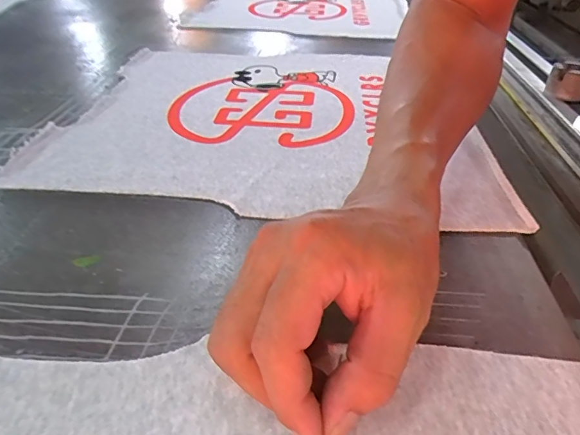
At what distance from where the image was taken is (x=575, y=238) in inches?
12.34

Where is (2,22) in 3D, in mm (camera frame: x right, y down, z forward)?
(-464, -315, 744)

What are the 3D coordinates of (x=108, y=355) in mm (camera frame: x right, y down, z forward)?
(-88, 67, 224)

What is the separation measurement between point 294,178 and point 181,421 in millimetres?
207

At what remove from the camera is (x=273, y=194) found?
0.34 metres

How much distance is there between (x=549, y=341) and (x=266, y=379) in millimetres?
155

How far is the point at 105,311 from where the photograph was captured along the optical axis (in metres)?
0.25

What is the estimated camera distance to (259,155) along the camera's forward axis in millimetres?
388

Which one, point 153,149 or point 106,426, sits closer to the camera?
point 106,426

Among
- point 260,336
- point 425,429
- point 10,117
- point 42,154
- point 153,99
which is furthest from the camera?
point 153,99

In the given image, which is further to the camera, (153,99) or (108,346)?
(153,99)

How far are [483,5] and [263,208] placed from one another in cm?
22.5

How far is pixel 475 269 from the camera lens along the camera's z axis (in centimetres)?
27.8

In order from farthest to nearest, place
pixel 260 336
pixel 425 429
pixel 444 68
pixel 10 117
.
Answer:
pixel 10 117 > pixel 444 68 > pixel 425 429 > pixel 260 336

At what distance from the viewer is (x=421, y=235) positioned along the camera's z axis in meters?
0.21

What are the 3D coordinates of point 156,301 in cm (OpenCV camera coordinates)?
(-7.3, 4.6, 25.2)

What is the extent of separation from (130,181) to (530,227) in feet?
0.95

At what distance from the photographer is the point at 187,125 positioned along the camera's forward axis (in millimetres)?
432

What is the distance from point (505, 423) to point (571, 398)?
3.7cm

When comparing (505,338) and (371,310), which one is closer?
(371,310)

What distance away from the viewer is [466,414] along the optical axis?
0.20m

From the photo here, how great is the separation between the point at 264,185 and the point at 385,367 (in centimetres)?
19.7

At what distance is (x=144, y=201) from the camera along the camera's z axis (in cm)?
33.3
